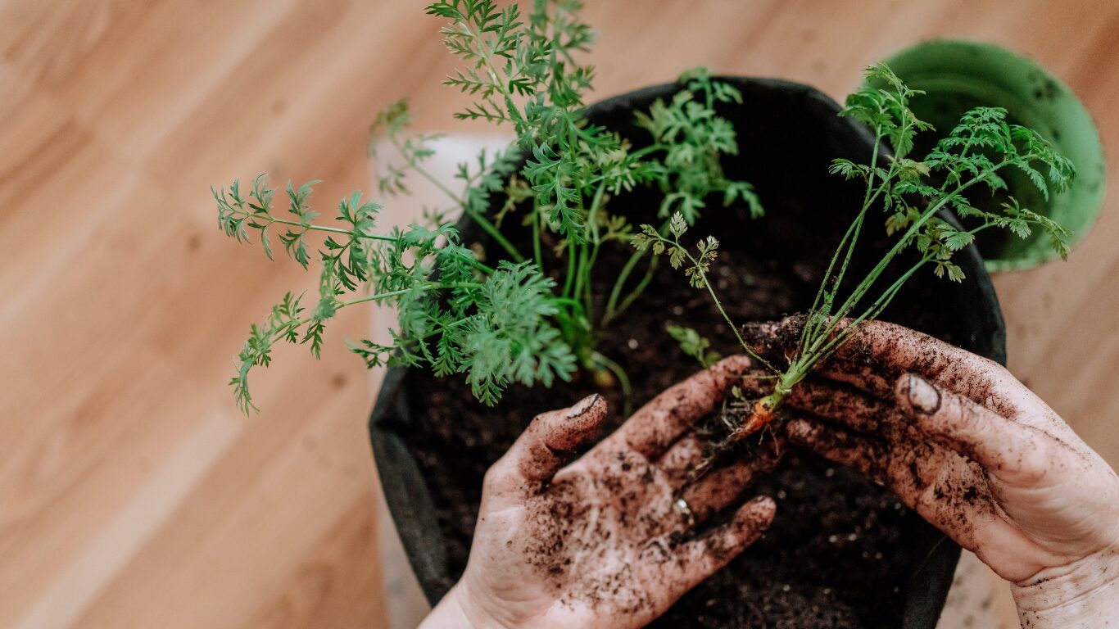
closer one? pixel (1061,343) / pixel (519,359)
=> Pixel (519,359)
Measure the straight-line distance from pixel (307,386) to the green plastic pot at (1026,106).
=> Roughly 46.2 centimeters
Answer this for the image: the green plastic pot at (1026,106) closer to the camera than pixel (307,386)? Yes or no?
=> Yes
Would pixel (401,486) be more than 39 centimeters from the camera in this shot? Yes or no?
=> Yes
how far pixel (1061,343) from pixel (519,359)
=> Roughly 37.3 centimeters
